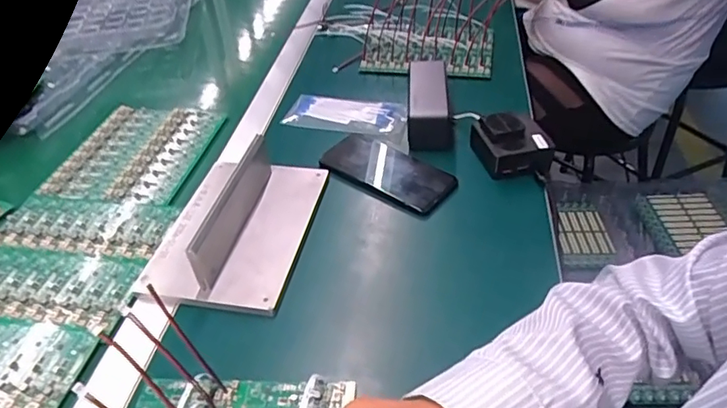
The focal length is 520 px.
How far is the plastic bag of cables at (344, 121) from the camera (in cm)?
68.9
